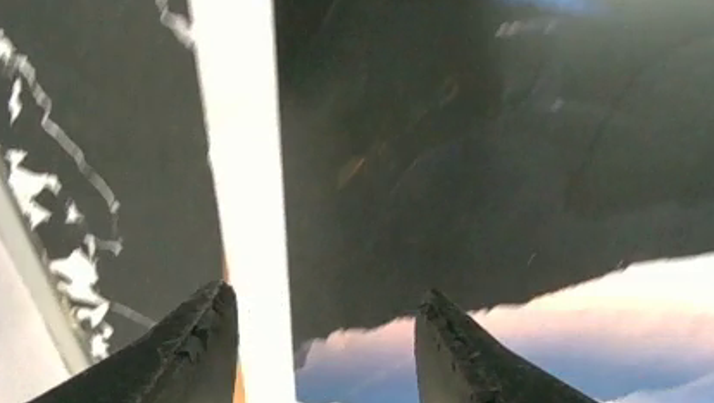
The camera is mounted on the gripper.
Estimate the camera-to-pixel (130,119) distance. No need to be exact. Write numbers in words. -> seven inches
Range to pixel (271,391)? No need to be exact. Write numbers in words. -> ten inches
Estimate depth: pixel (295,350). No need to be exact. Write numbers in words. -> nine inches
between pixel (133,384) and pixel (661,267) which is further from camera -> pixel (661,267)
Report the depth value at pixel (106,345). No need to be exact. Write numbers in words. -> nine inches
